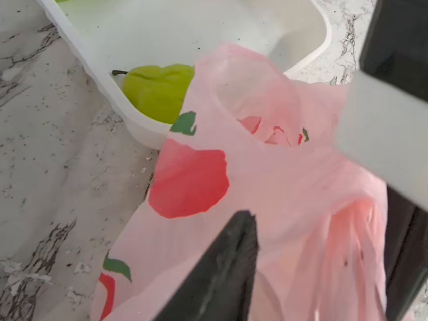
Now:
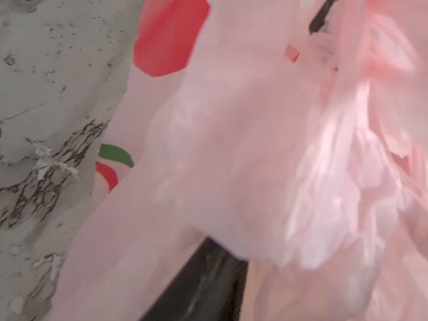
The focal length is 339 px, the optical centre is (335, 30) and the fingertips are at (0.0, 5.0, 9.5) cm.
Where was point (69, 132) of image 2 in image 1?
[35, 242]
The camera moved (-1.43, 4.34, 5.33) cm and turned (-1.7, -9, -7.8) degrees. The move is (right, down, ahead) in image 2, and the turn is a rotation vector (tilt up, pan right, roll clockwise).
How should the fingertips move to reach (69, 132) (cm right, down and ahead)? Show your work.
In image 1: (35, 242)
Lens distortion: small, but non-square pixels can throw off triangulation
Depth by eye ≈ 22.6 cm
Right of the camera ≈ -17.8 cm
Down from the camera ≈ 6.3 cm
From the fingertips = (right, down, depth) - fingertips = (-17.8, 6.3, 22.6) - (0.0, 5.0, 9.5) = (-17.8, 1.3, 13.1) cm
If I closed now, would that point be between the fingertips? no
